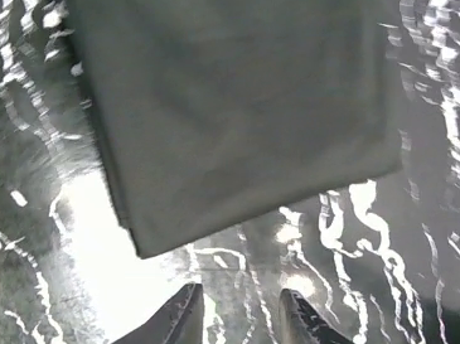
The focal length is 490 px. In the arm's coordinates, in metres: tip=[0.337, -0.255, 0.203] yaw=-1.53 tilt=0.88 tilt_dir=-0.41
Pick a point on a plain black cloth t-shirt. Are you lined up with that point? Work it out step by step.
Plain black cloth t-shirt: at (230, 42)
Where the gripper would land if lowered vertically: (104, 234)
Gap right in the image: about 0.083 m
Gap up in the image: about 0.131 m
Image right, in the arm's axes = (cos(yaw), sin(yaw)) = (cos(-1.53), sin(-1.53)) = (0.041, -0.999)
Image up, in the arm's axes = (-sin(yaw), cos(yaw)) = (0.999, 0.041)
Move = gap right * image right + gap up * image up = 0.083 * (0.041, -0.999) + 0.131 * (0.999, 0.041) = (0.134, -0.078) m
Target = tip + move = (0.337, -0.255) + (0.134, -0.078) = (0.471, -0.333) m
Length of the move = sqrt(0.134^2 + (-0.078)^2) = 0.155 m
Lined up (within 0.02 m)? 0.155 >= 0.02, so no
